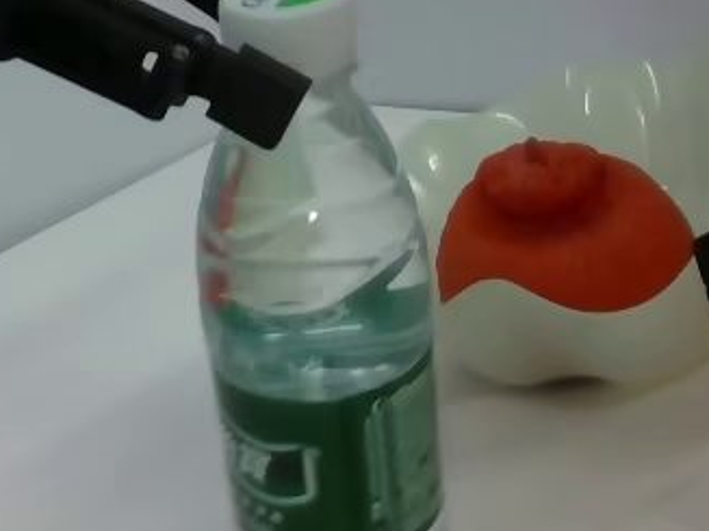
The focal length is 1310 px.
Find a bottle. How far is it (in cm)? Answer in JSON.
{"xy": [321, 391], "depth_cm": 33.5}
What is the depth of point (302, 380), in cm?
33.6
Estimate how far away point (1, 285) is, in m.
0.78
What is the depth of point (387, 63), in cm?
81.5
